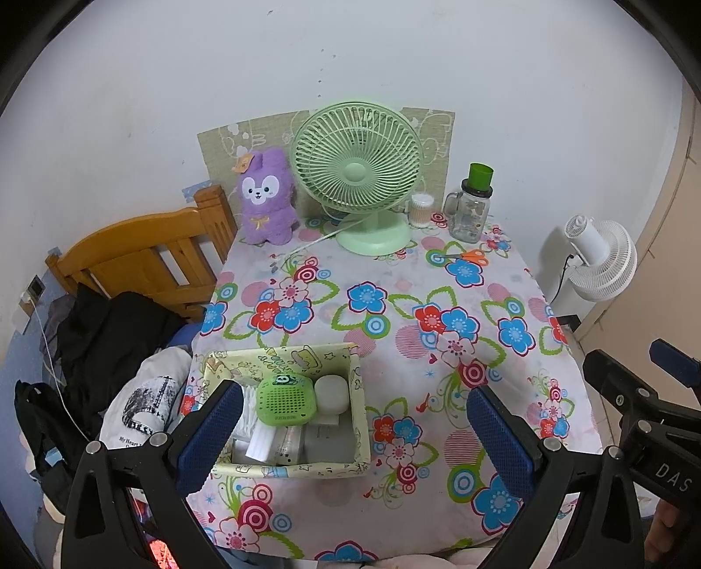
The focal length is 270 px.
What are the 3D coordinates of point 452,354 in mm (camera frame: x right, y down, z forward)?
(161, 79, 412)

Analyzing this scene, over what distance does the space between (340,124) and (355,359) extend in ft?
1.086

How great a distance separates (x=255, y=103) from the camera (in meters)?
0.430

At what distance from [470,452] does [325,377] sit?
23.1 centimetres

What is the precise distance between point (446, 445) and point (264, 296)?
0.412 meters

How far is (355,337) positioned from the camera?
44.2 cm

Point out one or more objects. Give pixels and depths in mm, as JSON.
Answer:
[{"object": "green lid", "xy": [479, 177], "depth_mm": 466}, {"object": "purple plush rabbit", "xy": [265, 201], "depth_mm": 533}, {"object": "green desk fan", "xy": [357, 175], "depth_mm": 385}, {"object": "cotton-swab jar", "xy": [421, 210], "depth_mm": 595}, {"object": "floral tablecloth", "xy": [394, 307], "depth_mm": 477}, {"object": "pale green patterned storage box", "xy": [357, 420], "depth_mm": 267}]

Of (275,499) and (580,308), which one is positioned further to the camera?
(580,308)

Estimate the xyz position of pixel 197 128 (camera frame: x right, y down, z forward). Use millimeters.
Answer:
(-362, -411, 446)

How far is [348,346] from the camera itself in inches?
12.75

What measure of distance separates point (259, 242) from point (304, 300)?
0.225 metres

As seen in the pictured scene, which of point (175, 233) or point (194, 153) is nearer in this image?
point (194, 153)

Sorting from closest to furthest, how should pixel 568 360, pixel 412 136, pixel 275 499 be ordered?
pixel 275 499 < pixel 412 136 < pixel 568 360

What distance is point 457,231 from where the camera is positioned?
58.2 centimetres

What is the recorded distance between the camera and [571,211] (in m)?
0.658

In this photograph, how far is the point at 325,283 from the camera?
0.523m

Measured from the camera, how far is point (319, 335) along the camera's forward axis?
0.447 m

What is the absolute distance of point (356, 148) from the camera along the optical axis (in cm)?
35.1
